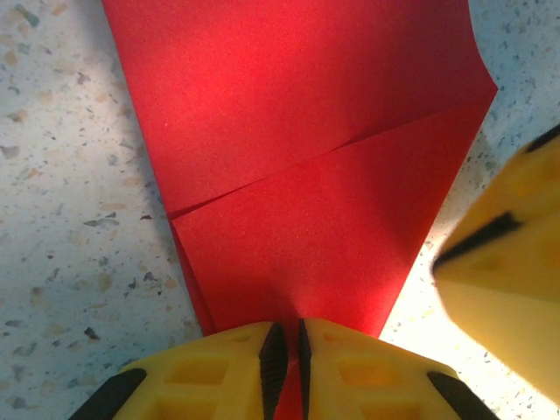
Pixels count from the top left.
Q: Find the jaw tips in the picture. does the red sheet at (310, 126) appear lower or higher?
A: higher
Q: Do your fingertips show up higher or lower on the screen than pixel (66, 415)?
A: higher
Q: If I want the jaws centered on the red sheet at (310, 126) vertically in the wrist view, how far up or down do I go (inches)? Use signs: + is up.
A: +2.1
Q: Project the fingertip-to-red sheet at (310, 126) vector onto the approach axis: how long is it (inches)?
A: 0.8
